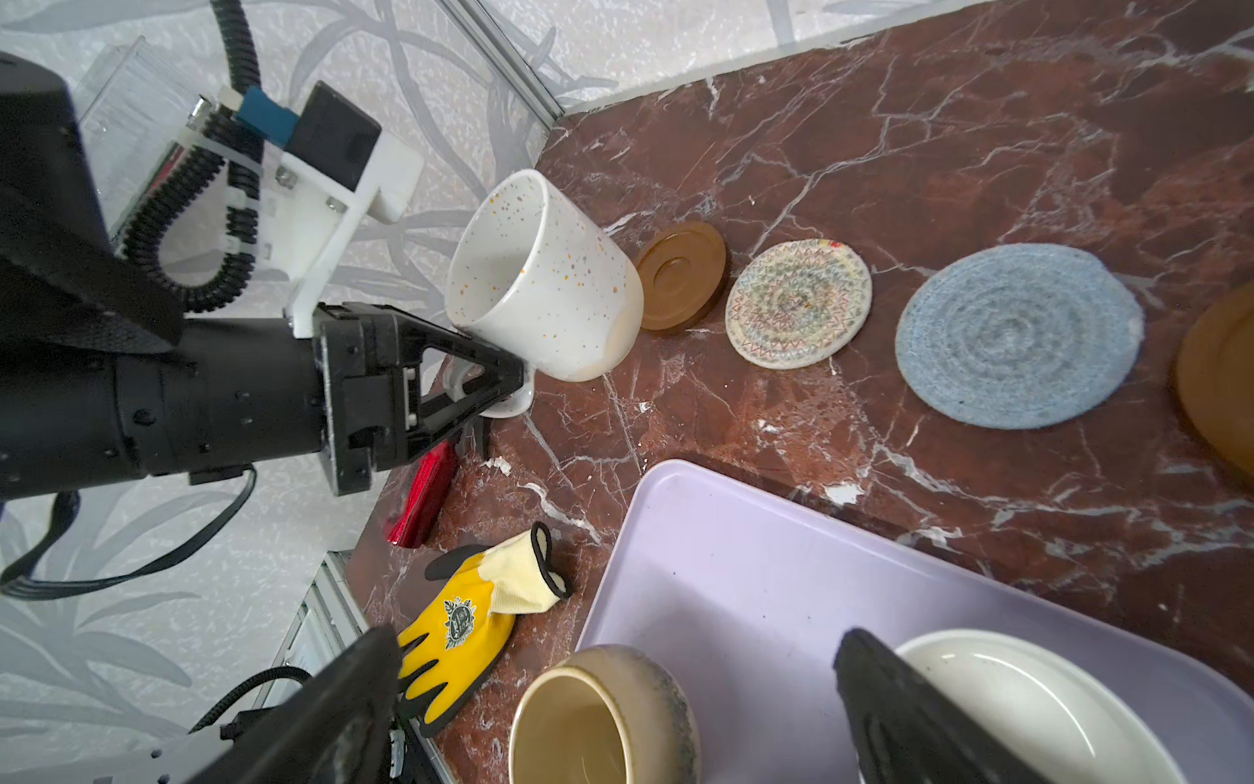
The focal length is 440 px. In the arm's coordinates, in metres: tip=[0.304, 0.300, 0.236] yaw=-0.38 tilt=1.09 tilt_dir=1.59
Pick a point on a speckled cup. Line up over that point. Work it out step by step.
Speckled cup: pixel (563, 733)
Spot straight below the gripper: (839, 644)
Gap right in the image ≈ -0.153 m
Gap up in the image ≈ -0.044 m
Image right, in the arm's axes = (cos(yaw), sin(yaw)) = (cos(-0.38), sin(-0.38)) = (0.929, -0.371)
Image up, in the arm's axes = (-sin(yaw), cos(yaw)) = (0.371, 0.929)
Move = gap right × image right + gap up × image up = -0.153 × (0.929, -0.371) + (-0.044) × (0.371, 0.929) = (-0.158, 0.016) m
Target = tip + move = (0.304, 0.300) + (-0.158, 0.016) = (0.146, 0.316) m
Distance to move = √((-0.158)² + 0.016²) = 0.159 m
Lined up already (within 0.02 m)? 0.159 ≥ 0.02, so no
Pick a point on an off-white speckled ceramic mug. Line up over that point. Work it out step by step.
Off-white speckled ceramic mug: pixel (542, 292)
Spot straight below the gripper: (839, 644)
Gap right in the image ≈ -0.065 m
Gap up in the image ≈ 0.145 m
Image right, in the arm's axes = (cos(yaw), sin(yaw)) = (cos(-0.38), sin(-0.38)) = (0.929, -0.371)
Image up, in the arm's axes = (-sin(yaw), cos(yaw)) = (0.371, 0.929)
Move = gap right × image right + gap up × image up = -0.065 × (0.929, -0.371) + 0.145 × (0.371, 0.929) = (-0.007, 0.159) m
Target = tip + move = (0.304, 0.300) + (-0.007, 0.159) = (0.297, 0.459) m
Distance to move = √((-0.007)² + 0.159²) = 0.159 m
Lined up already (within 0.02 m)? 0.159 ≥ 0.02, so no
